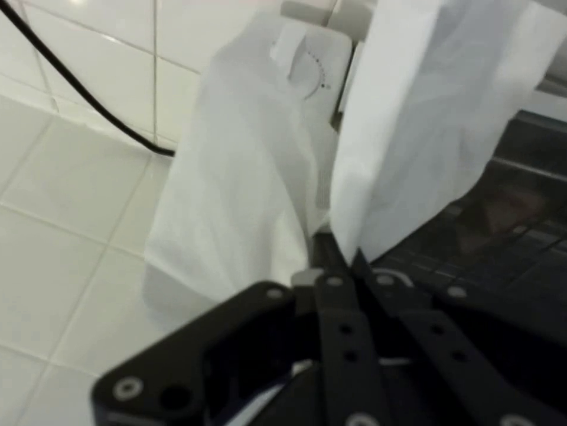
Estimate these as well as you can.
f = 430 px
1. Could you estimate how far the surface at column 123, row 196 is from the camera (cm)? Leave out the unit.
42.7
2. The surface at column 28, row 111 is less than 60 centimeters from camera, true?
yep
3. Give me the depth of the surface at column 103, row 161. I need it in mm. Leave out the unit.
437
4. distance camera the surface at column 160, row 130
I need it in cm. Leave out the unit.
41.8
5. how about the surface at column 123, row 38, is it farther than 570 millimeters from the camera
nope
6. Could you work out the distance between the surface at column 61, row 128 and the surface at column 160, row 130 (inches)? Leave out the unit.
4.5
